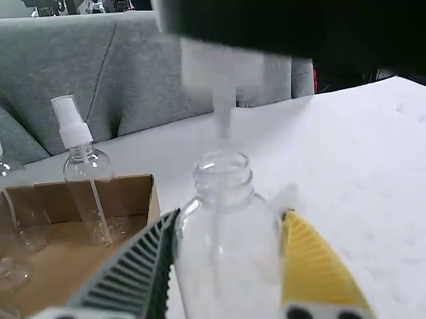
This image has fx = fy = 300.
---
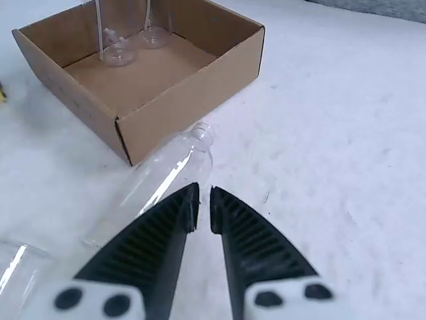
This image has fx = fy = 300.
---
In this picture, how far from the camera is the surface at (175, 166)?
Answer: 21.7 centimeters
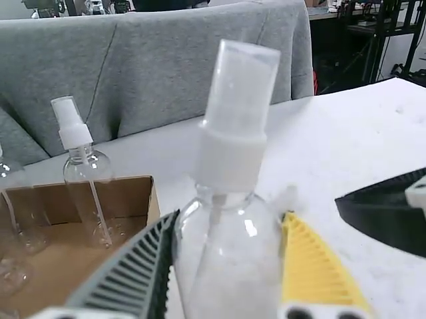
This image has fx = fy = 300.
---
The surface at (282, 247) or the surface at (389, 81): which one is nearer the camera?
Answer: the surface at (282, 247)
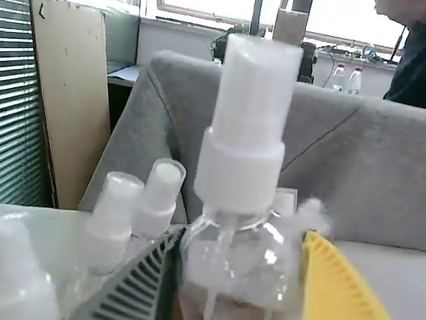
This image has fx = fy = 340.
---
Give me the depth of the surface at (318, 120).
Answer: 35.9 centimeters
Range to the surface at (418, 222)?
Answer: 39.4 centimeters
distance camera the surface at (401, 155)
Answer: 36.5 centimeters
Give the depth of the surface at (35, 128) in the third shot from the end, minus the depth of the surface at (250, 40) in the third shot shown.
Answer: -24.1 centimeters
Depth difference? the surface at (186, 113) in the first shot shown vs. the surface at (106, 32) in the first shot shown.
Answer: 10.2 centimeters
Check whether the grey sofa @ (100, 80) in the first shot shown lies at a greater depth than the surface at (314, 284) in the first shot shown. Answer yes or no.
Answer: yes
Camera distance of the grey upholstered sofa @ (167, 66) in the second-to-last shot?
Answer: 44.8 centimeters
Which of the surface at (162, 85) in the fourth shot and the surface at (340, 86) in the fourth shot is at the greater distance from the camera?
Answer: the surface at (340, 86) in the fourth shot
